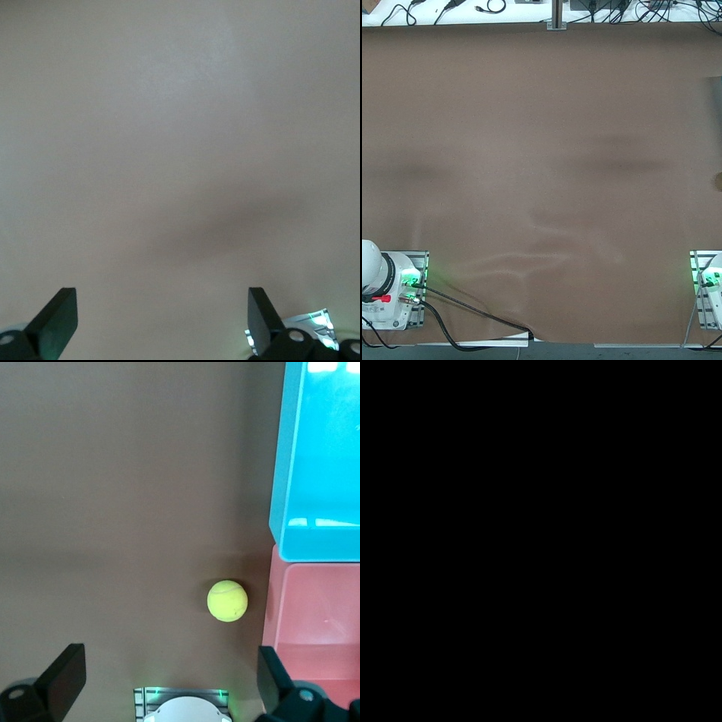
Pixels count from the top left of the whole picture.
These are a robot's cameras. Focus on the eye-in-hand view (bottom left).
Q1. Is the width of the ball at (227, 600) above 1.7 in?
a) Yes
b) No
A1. a

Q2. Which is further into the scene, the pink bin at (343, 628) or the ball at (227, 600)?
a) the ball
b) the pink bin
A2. b

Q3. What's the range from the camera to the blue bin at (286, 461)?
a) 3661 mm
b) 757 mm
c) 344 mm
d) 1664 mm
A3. c

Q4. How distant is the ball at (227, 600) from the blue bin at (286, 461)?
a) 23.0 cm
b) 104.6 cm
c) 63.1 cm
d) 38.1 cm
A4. a

